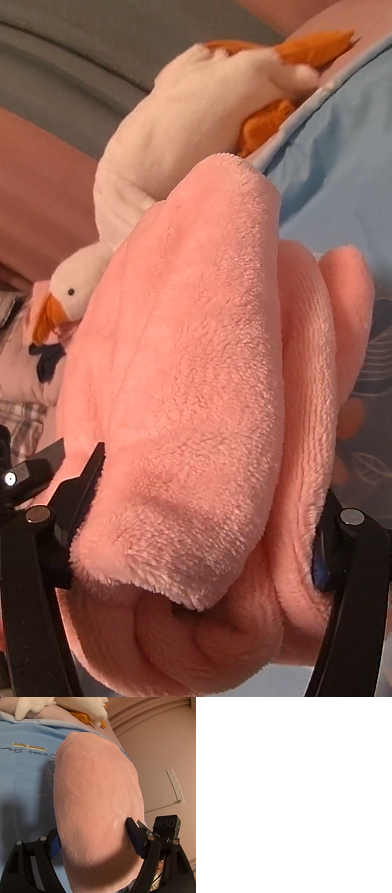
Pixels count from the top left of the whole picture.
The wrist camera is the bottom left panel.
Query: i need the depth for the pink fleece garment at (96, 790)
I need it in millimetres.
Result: 102
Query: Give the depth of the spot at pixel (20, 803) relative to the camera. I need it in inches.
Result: 5.1
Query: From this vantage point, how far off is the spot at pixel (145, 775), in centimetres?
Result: 102.2
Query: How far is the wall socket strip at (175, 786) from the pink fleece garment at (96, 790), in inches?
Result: 43.7
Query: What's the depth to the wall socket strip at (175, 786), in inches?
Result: 30.2
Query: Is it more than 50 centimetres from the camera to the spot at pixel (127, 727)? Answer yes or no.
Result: Yes
